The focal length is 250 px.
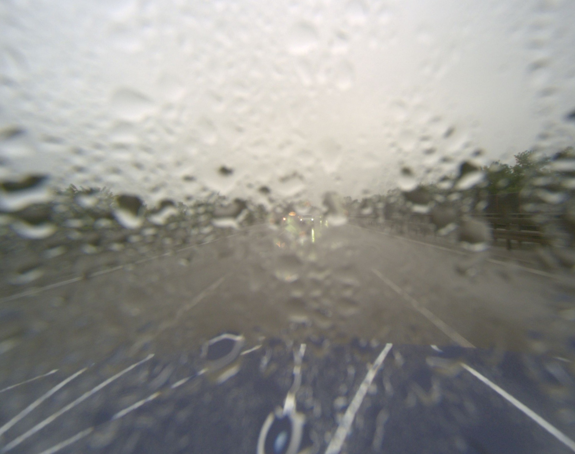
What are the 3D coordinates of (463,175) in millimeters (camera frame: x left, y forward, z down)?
(-33770, 45973, -9733)

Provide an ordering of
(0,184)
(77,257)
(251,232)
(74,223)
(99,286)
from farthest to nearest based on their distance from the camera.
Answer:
(251,232) > (74,223) > (0,184) > (77,257) > (99,286)

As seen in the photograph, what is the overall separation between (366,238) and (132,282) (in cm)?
1097

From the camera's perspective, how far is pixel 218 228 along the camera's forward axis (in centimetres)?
2839

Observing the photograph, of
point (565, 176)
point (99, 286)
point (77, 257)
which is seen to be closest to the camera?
point (99, 286)

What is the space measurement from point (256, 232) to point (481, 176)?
38953 millimetres

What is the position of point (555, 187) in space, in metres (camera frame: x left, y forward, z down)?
(-31.70, 27.66, -4.70)

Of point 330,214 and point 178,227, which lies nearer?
point 330,214

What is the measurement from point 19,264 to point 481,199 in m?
50.0

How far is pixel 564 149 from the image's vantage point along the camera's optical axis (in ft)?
92.4

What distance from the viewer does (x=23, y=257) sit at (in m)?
9.59

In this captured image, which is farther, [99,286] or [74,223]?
[74,223]

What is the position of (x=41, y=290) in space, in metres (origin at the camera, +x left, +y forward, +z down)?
(5.85, 6.57, 1.51)

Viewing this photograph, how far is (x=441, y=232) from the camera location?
12481 mm

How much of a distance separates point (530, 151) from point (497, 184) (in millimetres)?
5945

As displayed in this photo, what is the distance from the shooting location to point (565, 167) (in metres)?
27.9

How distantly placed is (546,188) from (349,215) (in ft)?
93.7

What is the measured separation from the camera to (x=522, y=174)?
33.8 meters

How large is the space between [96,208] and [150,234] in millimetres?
8307

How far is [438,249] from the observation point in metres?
10.1

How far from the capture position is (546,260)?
281 inches

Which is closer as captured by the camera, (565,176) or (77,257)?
(77,257)

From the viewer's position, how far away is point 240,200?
8.70 metres
